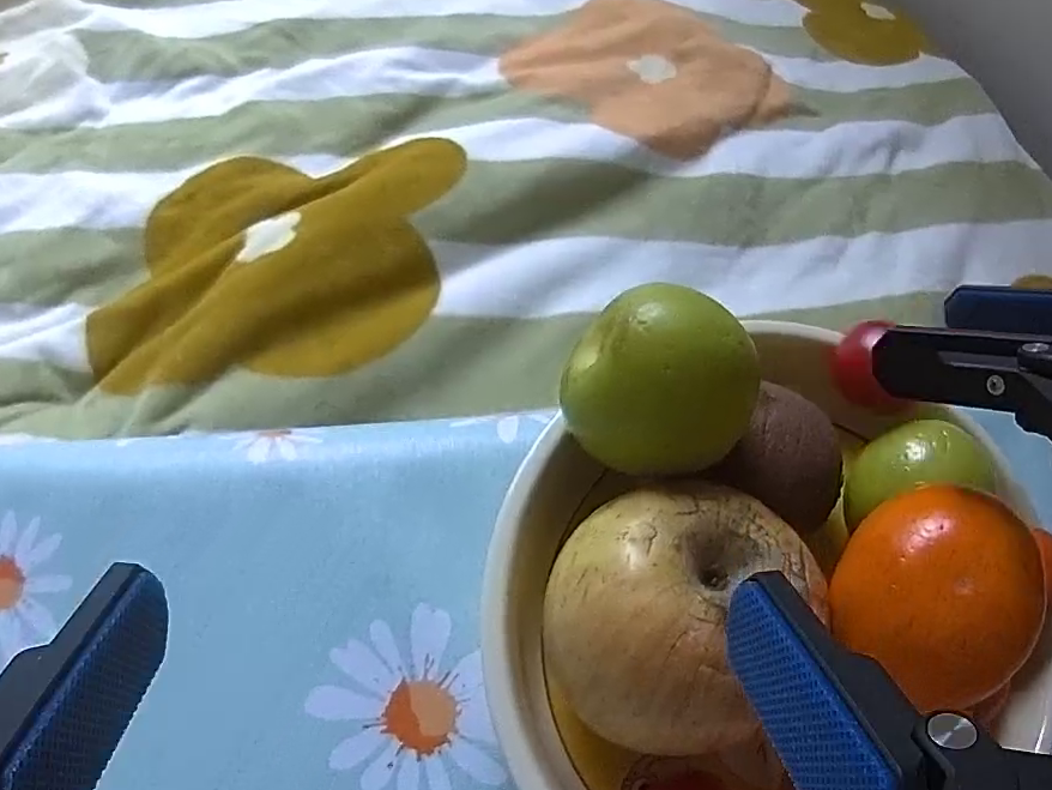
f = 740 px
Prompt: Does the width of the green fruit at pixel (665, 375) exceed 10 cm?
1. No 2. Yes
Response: 1

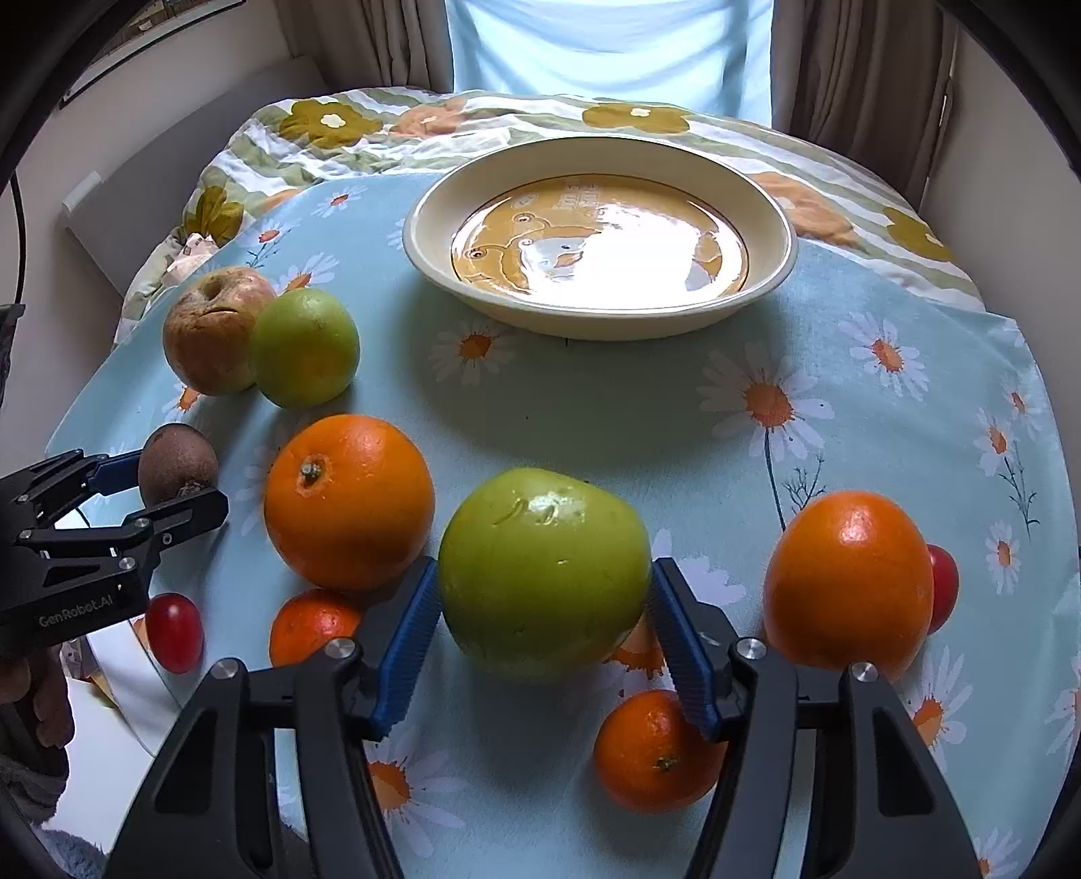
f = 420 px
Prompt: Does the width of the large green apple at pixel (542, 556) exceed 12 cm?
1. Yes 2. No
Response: 2

